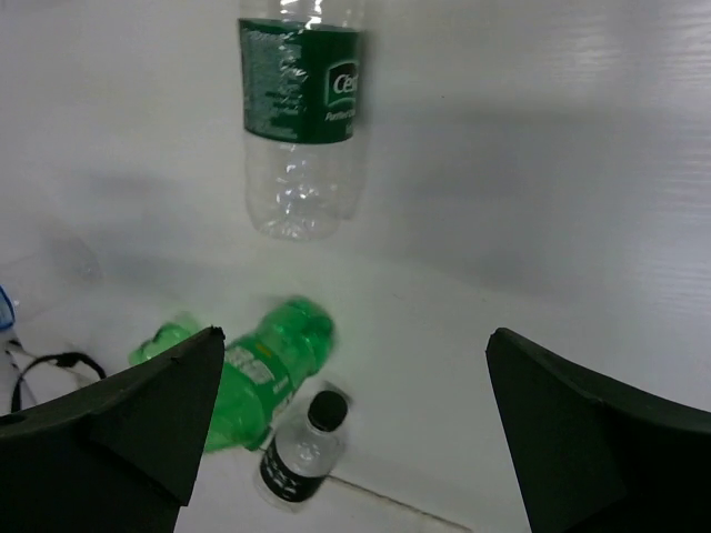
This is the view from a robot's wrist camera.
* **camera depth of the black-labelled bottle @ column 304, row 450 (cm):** 37.3
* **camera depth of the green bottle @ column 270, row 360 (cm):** 29.7
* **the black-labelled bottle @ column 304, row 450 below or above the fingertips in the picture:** below
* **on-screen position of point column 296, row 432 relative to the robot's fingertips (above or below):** below
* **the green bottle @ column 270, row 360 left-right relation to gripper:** left
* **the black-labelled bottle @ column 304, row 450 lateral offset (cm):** left: 4.7
